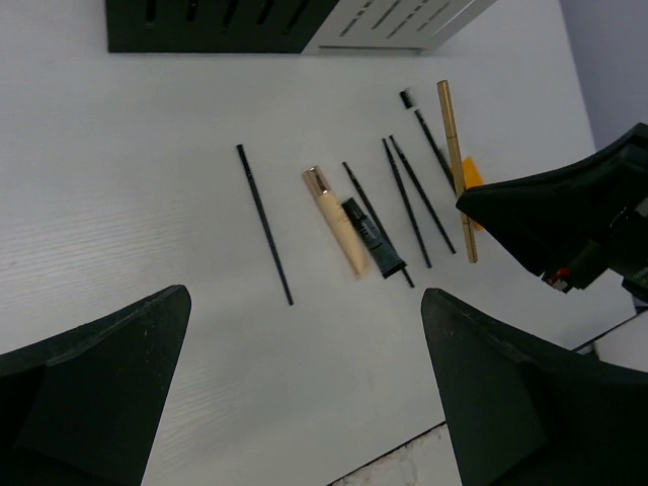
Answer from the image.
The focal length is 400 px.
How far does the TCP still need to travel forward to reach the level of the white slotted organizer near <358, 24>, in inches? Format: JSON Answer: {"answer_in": 13.4}
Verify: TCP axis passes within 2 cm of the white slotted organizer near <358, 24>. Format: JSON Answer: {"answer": false}
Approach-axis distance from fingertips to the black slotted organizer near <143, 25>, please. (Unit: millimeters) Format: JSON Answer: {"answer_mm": 256}
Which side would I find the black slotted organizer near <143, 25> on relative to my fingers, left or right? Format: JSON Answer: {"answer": "left"}
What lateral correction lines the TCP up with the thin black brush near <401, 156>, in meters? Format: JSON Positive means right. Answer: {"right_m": 0.100}
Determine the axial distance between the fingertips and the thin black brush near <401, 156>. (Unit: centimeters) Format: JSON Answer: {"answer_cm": 29.9}
